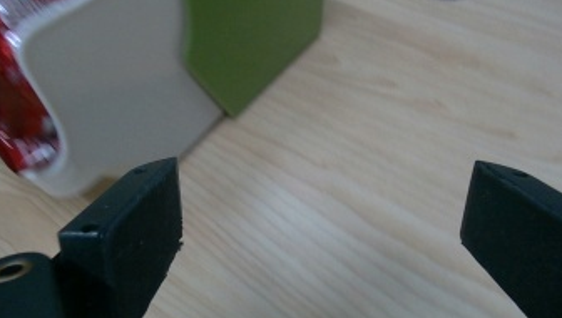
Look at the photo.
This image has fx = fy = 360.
[request] Is it the case that the box near (111, 89) is closer to the camera than the point at (276, 87)? Write 1 for yes and 0 for no.
[reply] 1
[request] Depth to the point at (392, 151), please. Measure in millimeters. Digits only.
[reply] 229
[request] Given 250 mm, is the point at (445, 270) nearer the camera than that? Write 1 for yes and 0 for no.
[reply] 1
[request] please estimate depth for the point at (49, 181)
Measure in millimeters. Digits only.
[reply] 160
[request] Looking at this photo, what's the depth of the point at (460, 203), in millimeters? Digits only.
[reply] 205
[request] Can you tell if the point at (435, 206) is more than 400 mm away from the camera? Write 1 for yes and 0 for no.
[reply] 0
[request] Can you tell how far the point at (332, 280) is from the camera, in millimeters? Digits only.
[reply] 179
